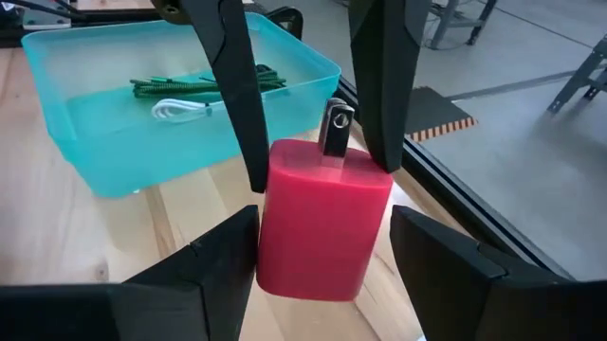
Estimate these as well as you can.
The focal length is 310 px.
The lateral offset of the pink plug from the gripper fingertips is 0.4 cm to the left.
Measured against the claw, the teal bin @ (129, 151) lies left.
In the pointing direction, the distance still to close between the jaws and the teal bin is 12.3 cm.
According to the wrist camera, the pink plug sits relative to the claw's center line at 2.2 cm up.
